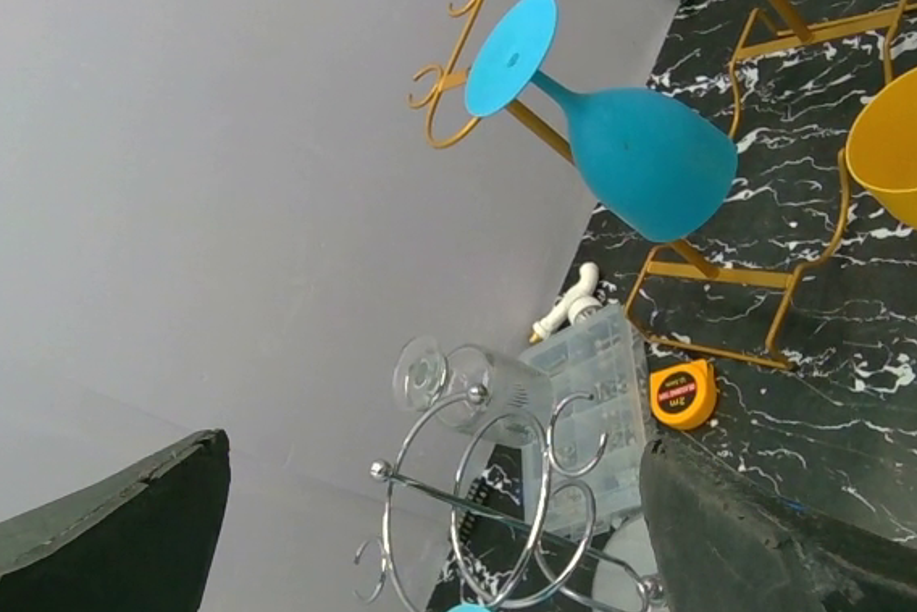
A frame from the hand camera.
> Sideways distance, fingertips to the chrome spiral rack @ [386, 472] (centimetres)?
3.0 cm left
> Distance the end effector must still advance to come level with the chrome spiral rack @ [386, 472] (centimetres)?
13.0 cm
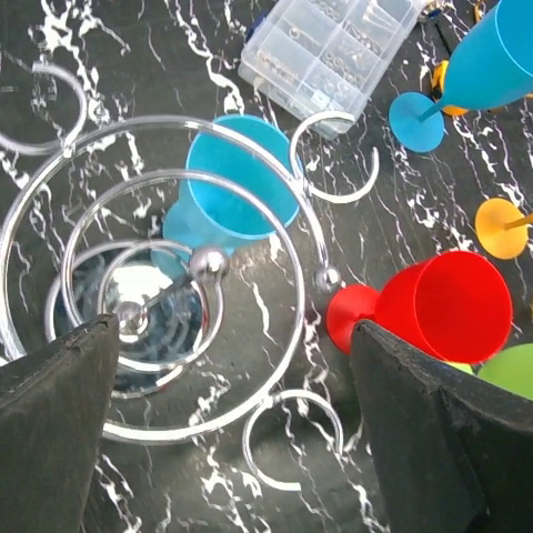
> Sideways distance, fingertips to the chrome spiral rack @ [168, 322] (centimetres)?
6.5 cm left
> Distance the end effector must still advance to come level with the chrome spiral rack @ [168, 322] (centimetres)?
17.0 cm
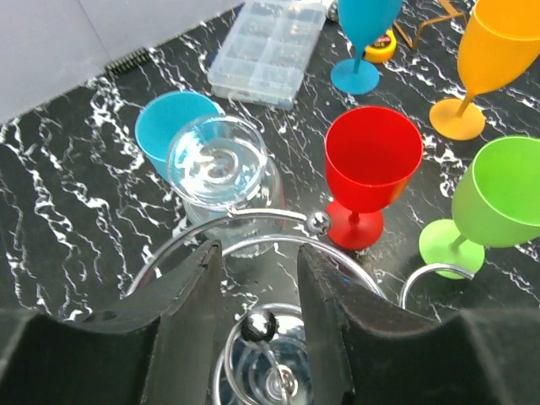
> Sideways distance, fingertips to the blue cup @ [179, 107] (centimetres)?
8.4 cm left
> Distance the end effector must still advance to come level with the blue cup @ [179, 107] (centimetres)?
23.3 cm
